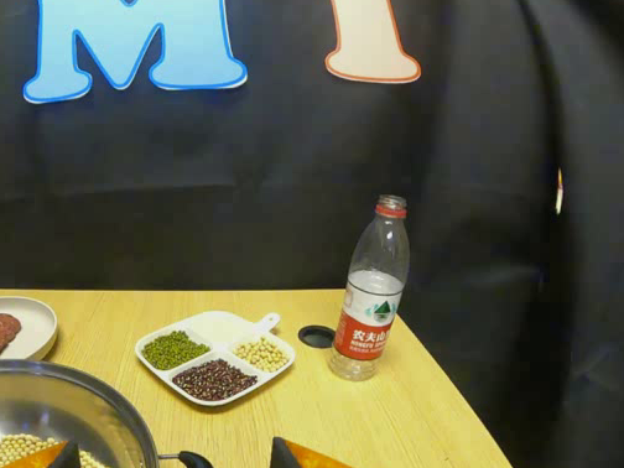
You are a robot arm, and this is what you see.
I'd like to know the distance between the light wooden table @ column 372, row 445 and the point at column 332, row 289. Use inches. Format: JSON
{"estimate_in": 15.7}

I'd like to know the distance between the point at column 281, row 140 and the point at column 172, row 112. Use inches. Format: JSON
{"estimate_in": 6.9}

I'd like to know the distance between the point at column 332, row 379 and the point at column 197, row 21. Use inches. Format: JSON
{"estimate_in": 23.8}

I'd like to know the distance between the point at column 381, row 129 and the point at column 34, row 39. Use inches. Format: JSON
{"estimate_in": 23.3}

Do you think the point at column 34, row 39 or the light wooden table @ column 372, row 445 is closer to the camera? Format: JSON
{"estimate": "light wooden table @ column 372, row 445"}

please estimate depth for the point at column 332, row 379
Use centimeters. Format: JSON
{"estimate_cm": 43.4}

